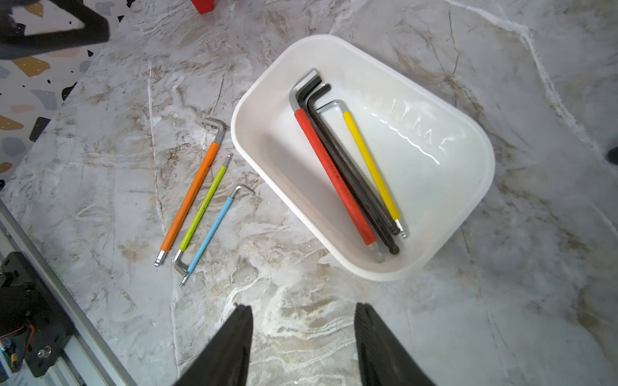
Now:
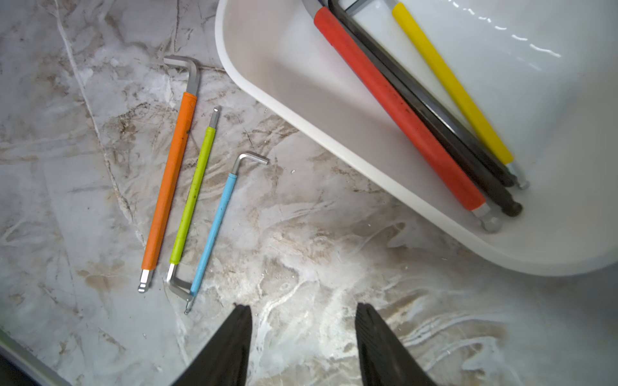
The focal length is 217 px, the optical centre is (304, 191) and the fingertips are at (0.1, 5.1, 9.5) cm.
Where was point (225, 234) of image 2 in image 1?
[217, 236]
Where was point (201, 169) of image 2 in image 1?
[211, 191]
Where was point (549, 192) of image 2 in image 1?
[420, 240]
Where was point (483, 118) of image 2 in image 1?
[385, 189]
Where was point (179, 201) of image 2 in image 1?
[193, 209]
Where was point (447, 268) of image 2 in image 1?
[353, 284]
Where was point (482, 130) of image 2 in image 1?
[383, 196]
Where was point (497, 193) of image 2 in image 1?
[387, 237]
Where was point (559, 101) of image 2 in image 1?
[432, 186]
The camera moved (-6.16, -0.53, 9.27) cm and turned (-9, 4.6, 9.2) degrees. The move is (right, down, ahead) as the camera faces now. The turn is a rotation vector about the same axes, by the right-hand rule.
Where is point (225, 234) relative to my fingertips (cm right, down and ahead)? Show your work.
In image 1: (217, 236)
Lens distortion: small
With the camera's turn undone = (217, 236) rotated by (9, -4.6, -9.2) degrees = (204, 217)
Parallax in x = 204 - 225 = -21 px
Pixels from centre = 204 - 304 = -100 px
Depth = (focal length * move right - pixels from centre * move ahead) / parallax = (217 * (-6.16) - (-100) * 9.27) / (-21) = (-1336.72 - (-927)) / (-21) = -409.72 / (-21) = 19.5 cm
Right of the camera ≈ -7.1 cm
Down from the camera ≈ 3.6 cm
Offset = (right, down, depth) - fingertips = (-7.1, 3.6, 19.5) - (0.1, 5.1, 9.5) = (-7.2, -1.5, 10.0) cm
Between the fingers? no
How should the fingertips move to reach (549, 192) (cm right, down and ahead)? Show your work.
In image 1: (420, 240)
Lens distortion: small
With the camera's turn undone = (420, 240) rotated by (9, -4.6, -9.2) degrees = (400, 187)
Parallax in x = 400 - 549 = -149 px
Pixels from centre = 400 - 304 = 96 px
Depth = (focal length * move right - pixels from centre * move ahead) / parallax = (217 * (-6.16) - 96 * 9.27) / (-149) = (-1336.72 - 889.92) / (-149) = -2226.64 / (-149) = 14.9 cm
Right of the camera = (x - centre x) * depth / focal length = (549 - 304) * 14.9 / 217 = 16.8 cm
Down from the camera = (y - centre y) * depth / focal length = (192 - 191) * 14.9 / 217 = 0.1 cm
Offset = (right, down, depth) - fingertips = (16.8, 0.1, 14.9) - (0.1, 5.1, 9.5) = (16.7, -5.0, 5.4) cm
Between the fingers? no
